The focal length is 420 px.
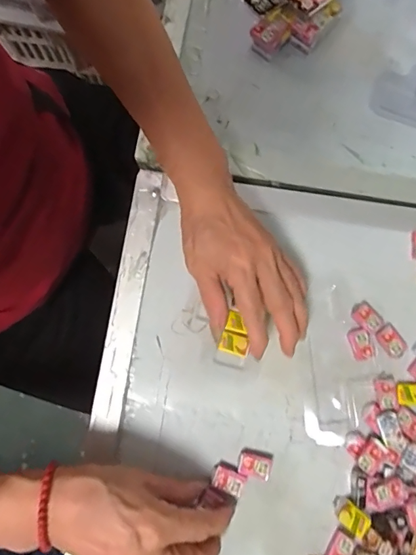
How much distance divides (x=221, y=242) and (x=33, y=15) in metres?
0.54

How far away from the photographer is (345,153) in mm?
405

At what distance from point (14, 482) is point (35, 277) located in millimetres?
193

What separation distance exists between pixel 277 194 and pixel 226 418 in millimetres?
209

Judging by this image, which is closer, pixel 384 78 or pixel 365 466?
pixel 365 466

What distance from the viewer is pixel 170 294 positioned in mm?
380

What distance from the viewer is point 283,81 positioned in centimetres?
41.7

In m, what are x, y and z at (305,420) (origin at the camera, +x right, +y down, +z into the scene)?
(0.085, 0.124, 0.368)

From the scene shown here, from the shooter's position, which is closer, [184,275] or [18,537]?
[18,537]

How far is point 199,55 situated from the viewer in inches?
16.48

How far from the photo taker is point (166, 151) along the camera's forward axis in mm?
322

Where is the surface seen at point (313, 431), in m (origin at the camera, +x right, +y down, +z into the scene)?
(0.092, 0.133, 0.367)

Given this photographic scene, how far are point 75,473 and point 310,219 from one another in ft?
0.93

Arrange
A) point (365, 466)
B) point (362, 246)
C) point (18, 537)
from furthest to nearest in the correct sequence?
1. point (362, 246)
2. point (365, 466)
3. point (18, 537)

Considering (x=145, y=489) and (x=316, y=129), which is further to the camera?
(x=316, y=129)

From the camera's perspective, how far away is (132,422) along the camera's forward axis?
363mm

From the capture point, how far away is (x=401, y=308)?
37.9cm

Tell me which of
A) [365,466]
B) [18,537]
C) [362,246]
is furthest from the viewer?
[362,246]

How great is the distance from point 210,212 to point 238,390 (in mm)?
160

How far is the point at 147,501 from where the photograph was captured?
0.30 m

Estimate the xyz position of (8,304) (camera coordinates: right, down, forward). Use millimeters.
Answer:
(-190, 25, 409)

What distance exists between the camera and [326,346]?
1.214ft

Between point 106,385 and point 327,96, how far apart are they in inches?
13.73
